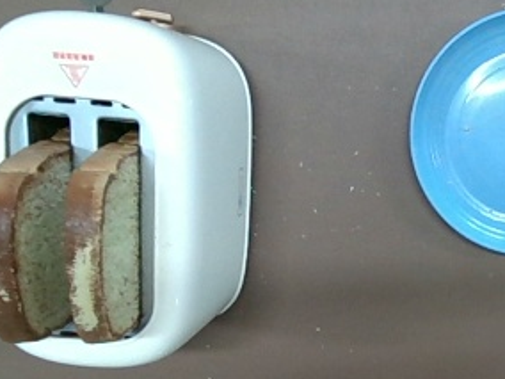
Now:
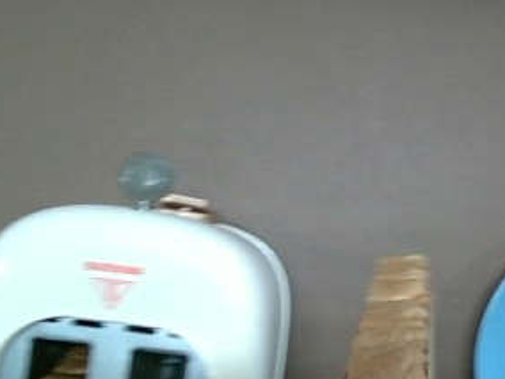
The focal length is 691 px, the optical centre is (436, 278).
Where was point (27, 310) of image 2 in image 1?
[19, 91]
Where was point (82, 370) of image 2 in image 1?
[69, 138]
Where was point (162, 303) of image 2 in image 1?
[112, 81]
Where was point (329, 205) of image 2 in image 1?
[280, 13]
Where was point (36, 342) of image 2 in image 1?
[30, 116]
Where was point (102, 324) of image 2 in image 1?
[74, 100]
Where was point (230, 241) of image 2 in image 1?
[163, 33]
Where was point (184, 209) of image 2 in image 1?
[152, 20]
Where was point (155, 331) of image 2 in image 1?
[112, 104]
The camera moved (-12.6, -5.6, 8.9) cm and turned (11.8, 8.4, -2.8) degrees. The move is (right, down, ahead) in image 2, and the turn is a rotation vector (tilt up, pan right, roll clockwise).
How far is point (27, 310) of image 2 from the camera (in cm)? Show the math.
Match in image 1: (19, 91)
Lens distortion: too large to triangulate
Estimated depth ~ 28.9 cm
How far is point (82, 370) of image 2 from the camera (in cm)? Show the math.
Match in image 1: (69, 138)
Lens distortion: small
With the camera's turn undone = (69, 138) rotated by (-11.8, -8.4, 2.8) degrees = (-57, 255)
Parallax in x = -57 - 82 = -139 px
Pixels from centre = -57 - 436 = -493 px
Depth = (focal length * move right - pixels from centre * move ahead) / parallax = (691 * (-12.6) - (-493) * 8.9) / (-139) = (-8706.6 - (-4387.7)) / (-139) = -4318.9 / (-139) = 31.1 cm
